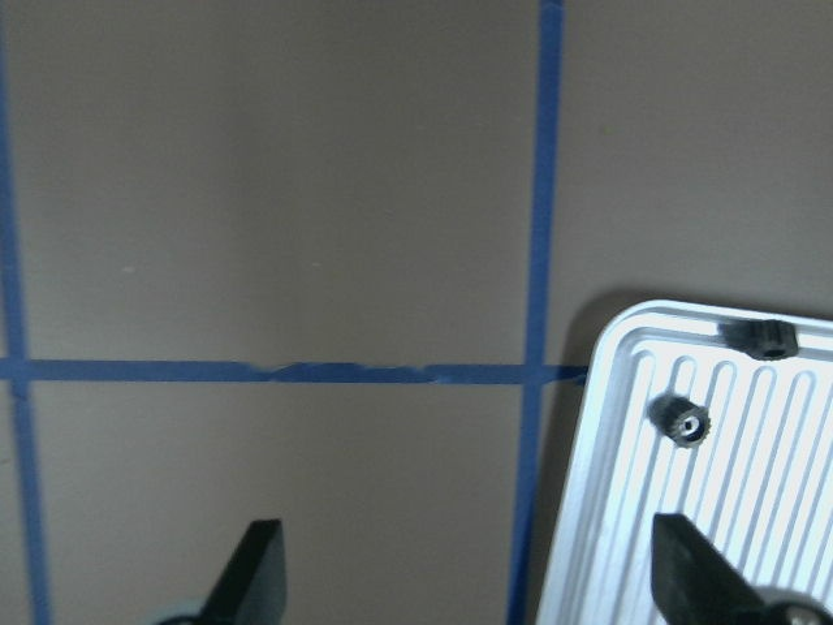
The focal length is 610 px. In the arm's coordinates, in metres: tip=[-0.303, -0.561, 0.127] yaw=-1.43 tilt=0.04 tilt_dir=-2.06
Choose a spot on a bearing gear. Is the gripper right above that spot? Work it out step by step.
Bearing gear: pixel (680, 419)
Where the gripper would land: (435, 396)
Gap right in the image ≈ 0.114 m
Gap up in the image ≈ -0.011 m
Image right, in the arm's axes = (cos(yaw), sin(yaw)) = (cos(-1.43), sin(-1.43)) = (0.140, -0.990)
Image up, in the arm's axes = (-sin(yaw), cos(yaw)) = (0.990, 0.140)
Move = gap right × image right + gap up × image up = 0.114 × (0.140, -0.990) + (-0.011) × (0.990, 0.140) = (0.005, -0.114) m
New position = tip + move = (-0.303, -0.561) + (0.005, -0.114) = (-0.298, -0.675) m
Length of the move = √(0.005² + (-0.114)²) = 0.114 m
Lined up (within 0.02 m)? 0.114 ≥ 0.02, so no
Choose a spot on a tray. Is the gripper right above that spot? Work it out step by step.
Tray: pixel (612, 522)
Where the gripper would land: (435, 396)
Gap right in the image ≈ 0.087 m
Gap up in the image ≈ -0.068 m
Image right, in the arm's axes = (cos(yaw), sin(yaw)) = (cos(-1.43), sin(-1.43)) = (0.140, -0.990)
Image up, in the arm's axes = (-sin(yaw), cos(yaw)) = (0.990, 0.140)
Move = gap right × image right + gap up × image up = 0.087 × (0.140, -0.990) + (-0.068) × (0.990, 0.140) = (-0.055, -0.096) m
New position = tip + move = (-0.303, -0.561) + (-0.055, -0.096) = (-0.358, -0.657) m
Length of the move = √((-0.055)² + (-0.096)²) = 0.111 m
Lined up (within 0.02 m)? 0.111 ≥ 0.02, so no
